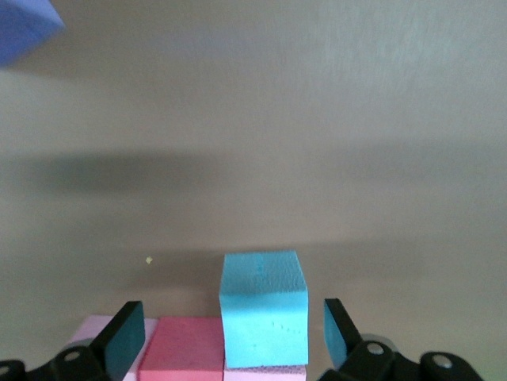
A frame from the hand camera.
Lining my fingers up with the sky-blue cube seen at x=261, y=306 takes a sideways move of 1.5 cm to the right.
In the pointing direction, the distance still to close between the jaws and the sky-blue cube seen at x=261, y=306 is 2.4 cm.
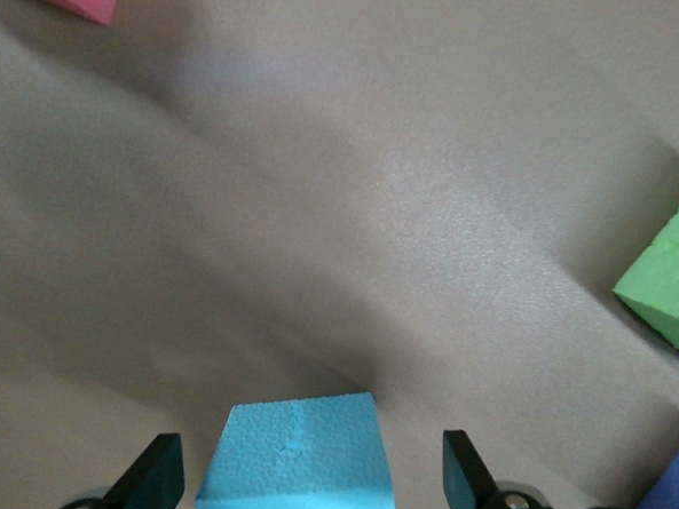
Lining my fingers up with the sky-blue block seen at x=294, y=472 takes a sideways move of 0.4 cm to the left.
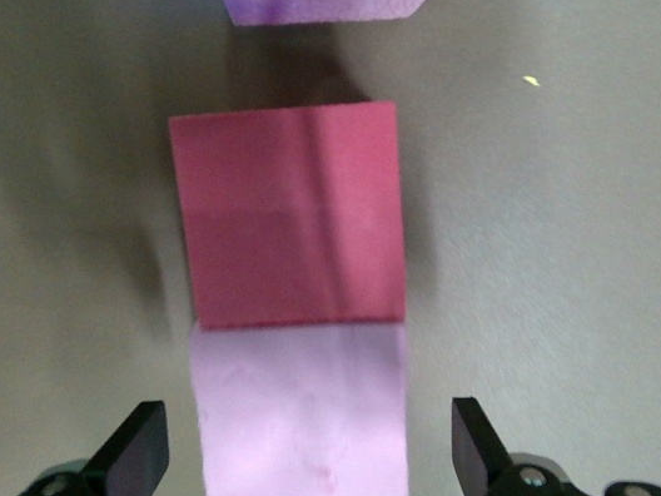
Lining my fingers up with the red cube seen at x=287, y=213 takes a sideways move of 0.4 cm to the left.
